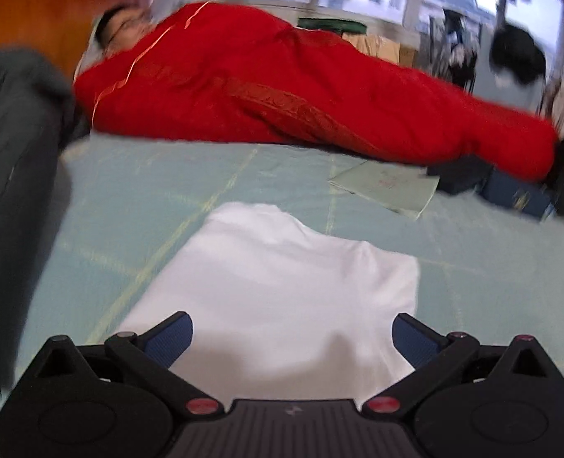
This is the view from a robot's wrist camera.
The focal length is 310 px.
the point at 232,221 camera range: 0.31 meters.
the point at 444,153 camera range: 0.64 meters.
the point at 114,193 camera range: 0.38 meters.
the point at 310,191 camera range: 0.46 meters.
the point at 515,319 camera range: 0.27 meters.
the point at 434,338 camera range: 0.10 meters.
